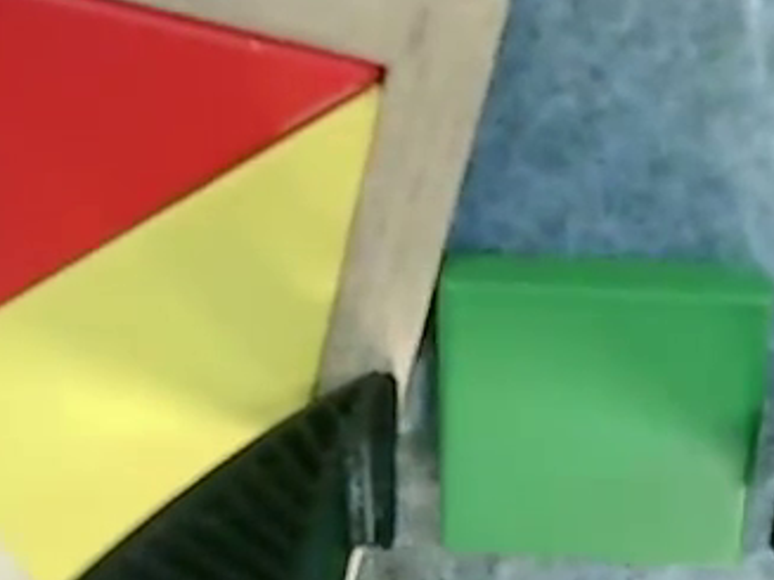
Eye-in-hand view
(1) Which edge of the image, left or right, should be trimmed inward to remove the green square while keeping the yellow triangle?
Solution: Right
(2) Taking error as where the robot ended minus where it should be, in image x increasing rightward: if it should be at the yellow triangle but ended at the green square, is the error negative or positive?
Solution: Positive
